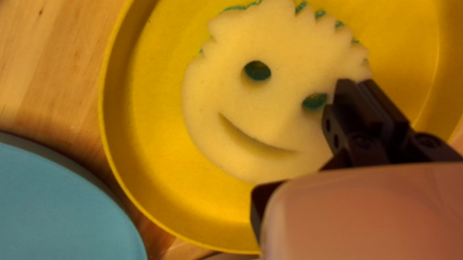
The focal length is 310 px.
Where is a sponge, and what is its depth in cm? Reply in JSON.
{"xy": [277, 106], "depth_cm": 15.8}
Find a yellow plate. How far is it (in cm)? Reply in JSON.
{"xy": [144, 68], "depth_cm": 18.6}
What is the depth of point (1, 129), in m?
0.190
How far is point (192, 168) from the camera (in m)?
0.227
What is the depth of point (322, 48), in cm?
14.6
